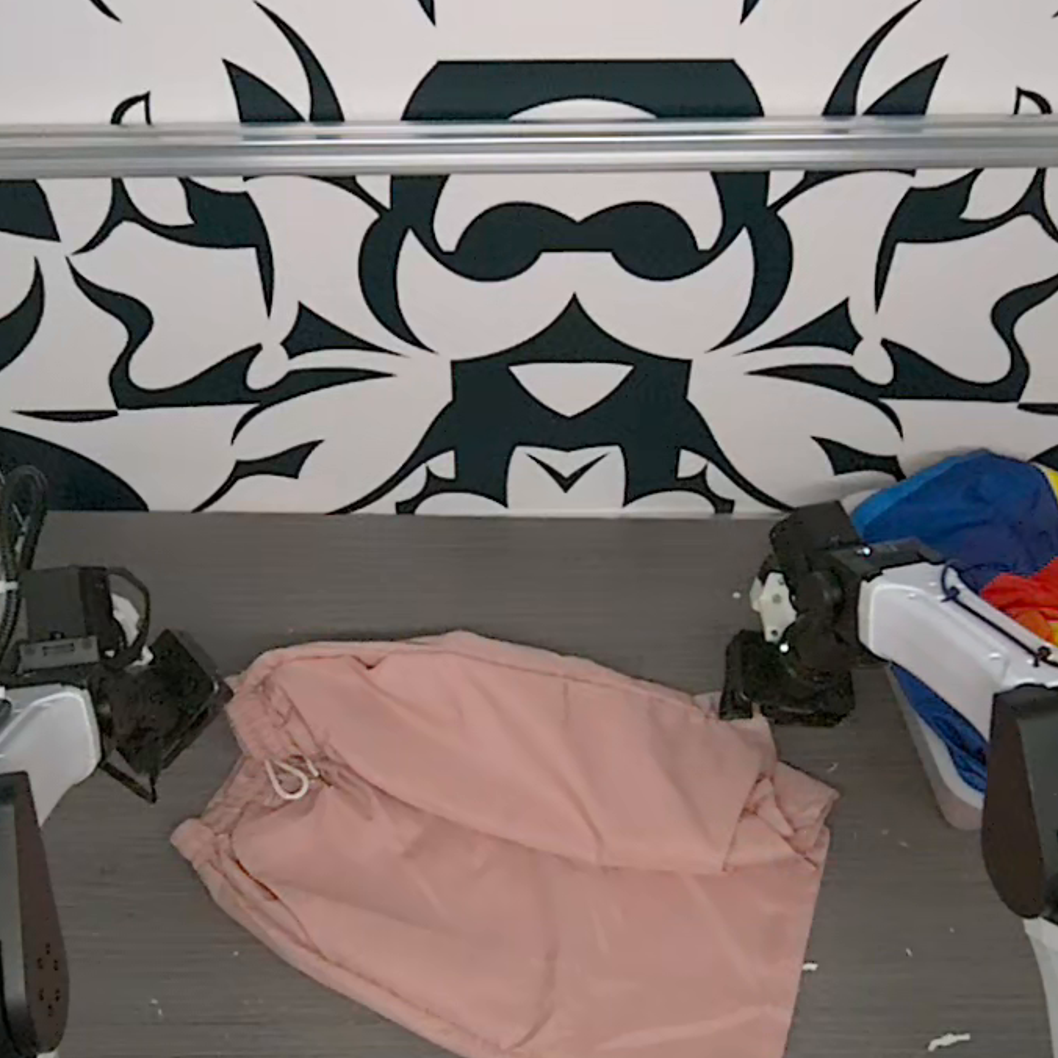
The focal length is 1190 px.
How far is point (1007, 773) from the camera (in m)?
0.64
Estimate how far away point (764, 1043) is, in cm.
89.0
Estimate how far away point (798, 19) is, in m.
0.90
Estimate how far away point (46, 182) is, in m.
1.00
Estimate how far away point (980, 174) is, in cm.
100.5
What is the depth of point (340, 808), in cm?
99.2
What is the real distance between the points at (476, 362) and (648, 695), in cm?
36.4
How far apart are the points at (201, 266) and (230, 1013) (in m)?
0.64
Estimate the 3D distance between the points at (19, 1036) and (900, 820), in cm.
73.3
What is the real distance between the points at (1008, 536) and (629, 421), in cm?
37.6
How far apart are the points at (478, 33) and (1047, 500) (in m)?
0.67
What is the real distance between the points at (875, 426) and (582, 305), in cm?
33.6
